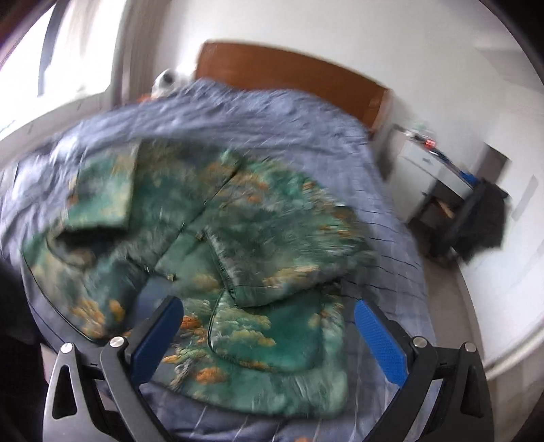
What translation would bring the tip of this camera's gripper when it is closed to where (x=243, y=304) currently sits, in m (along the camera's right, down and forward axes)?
(-0.030, 0.045, 0.105)

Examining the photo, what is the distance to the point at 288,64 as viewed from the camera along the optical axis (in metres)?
1.340

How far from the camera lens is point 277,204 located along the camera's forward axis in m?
0.440

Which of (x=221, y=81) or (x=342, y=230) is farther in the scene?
(x=221, y=81)

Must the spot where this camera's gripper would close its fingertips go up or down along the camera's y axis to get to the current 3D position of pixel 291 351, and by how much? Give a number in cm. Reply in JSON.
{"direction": "down", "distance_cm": 9.8}

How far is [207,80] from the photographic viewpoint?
1.335m

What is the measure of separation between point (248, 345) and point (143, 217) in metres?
0.261

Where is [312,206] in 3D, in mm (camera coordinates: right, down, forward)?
(99, -64, 457)

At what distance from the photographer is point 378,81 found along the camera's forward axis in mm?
1301

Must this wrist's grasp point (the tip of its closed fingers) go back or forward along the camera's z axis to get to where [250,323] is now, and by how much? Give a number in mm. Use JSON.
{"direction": "forward", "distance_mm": 98}

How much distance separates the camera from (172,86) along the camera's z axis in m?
1.665

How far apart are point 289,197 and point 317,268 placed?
0.734 ft

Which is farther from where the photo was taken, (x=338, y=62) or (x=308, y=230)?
(x=338, y=62)

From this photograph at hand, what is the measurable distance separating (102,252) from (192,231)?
0.501ft

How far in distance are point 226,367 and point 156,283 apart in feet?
0.444

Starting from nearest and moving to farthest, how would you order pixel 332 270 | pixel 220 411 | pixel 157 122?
pixel 220 411 < pixel 332 270 < pixel 157 122

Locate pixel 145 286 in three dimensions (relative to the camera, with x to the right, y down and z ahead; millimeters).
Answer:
(-157, 66, 227)

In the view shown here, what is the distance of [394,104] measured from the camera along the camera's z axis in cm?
140.8

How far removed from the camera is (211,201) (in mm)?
401

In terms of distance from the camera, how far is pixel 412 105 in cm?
134.0

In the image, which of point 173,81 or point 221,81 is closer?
point 221,81

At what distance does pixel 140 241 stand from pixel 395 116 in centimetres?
218.0

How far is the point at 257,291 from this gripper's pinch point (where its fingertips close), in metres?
0.121

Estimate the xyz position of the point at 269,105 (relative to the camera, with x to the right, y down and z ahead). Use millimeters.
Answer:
(9, -919, 1277)

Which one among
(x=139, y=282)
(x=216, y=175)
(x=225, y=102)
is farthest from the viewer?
(x=225, y=102)

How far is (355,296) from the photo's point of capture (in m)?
0.337

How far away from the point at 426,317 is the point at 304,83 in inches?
72.40
